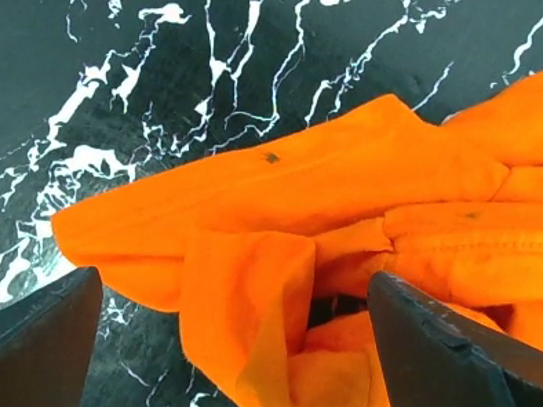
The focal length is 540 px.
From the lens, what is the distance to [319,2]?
0.861ft

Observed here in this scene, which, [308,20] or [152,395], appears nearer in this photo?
[152,395]

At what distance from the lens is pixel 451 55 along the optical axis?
0.267m

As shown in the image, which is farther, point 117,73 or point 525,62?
point 525,62

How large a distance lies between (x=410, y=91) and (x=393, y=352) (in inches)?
6.44

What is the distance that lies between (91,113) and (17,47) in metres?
0.047

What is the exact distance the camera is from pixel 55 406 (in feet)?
0.366

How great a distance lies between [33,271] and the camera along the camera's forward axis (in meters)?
0.235

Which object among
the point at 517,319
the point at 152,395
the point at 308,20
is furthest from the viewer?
the point at 308,20

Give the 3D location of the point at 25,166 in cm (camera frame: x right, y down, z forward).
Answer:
(-11.2, -1.7, 23.9)

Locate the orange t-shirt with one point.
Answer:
(349, 258)

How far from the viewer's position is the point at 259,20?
0.258 metres

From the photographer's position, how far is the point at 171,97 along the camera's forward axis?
0.250m

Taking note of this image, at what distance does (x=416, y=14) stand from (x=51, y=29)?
17.5 cm

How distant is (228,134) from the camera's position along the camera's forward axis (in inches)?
9.89

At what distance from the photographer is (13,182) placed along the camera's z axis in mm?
238

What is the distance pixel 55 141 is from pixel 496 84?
0.696ft

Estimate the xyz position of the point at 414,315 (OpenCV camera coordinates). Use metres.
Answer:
(0.031, 0.024, 0.117)
